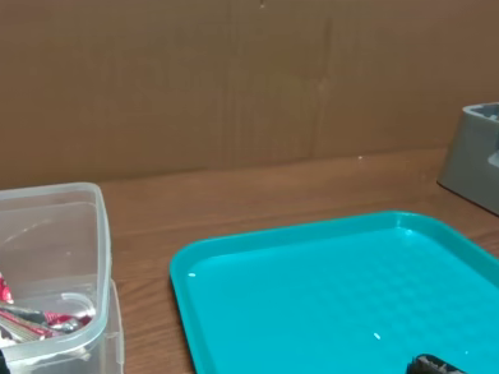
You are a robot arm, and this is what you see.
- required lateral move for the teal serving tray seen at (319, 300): Right
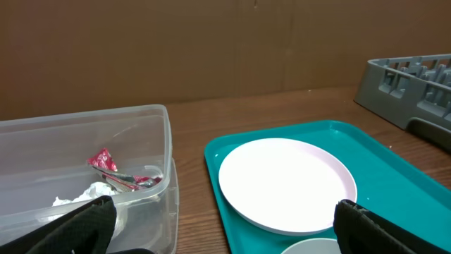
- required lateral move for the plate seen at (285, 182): Right
